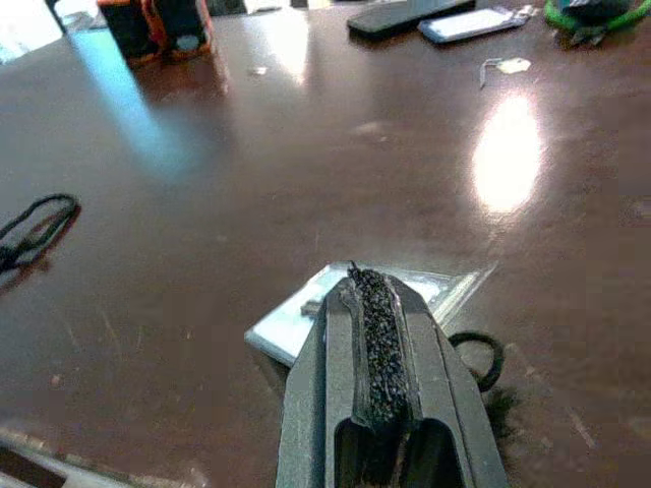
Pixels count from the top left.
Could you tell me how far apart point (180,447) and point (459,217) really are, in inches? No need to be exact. Looks like 7in.
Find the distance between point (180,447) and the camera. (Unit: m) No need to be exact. The camera is 0.16m from point (180,447).
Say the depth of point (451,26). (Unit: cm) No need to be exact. I'd estimate 47cm.
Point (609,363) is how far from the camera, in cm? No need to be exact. Approximately 15cm.
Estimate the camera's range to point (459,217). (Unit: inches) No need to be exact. Maybe 9in.
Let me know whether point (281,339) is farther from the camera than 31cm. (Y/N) N
